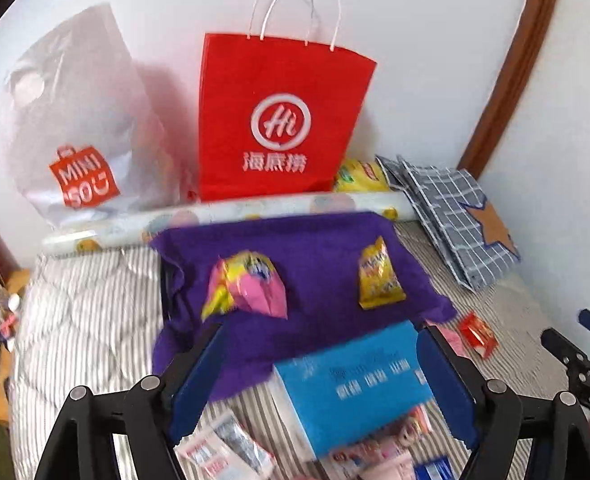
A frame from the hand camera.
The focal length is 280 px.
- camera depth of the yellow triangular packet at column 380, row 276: 13 in
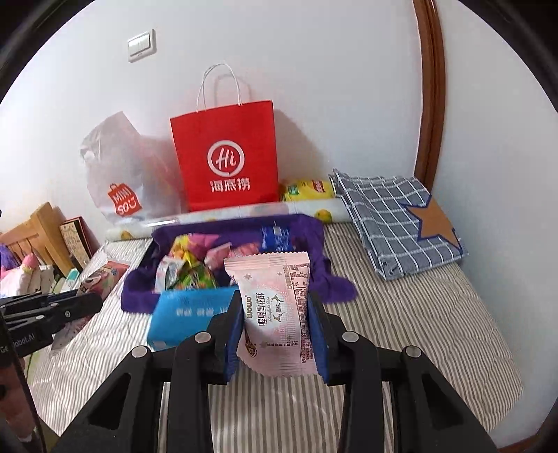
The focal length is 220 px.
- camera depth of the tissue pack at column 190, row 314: 9 in
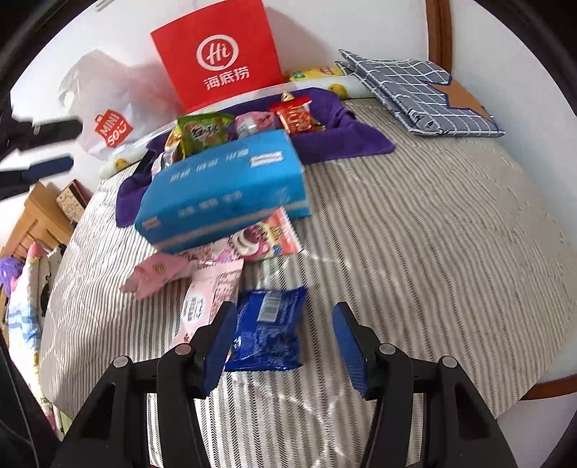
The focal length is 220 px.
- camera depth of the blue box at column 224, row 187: 6 in
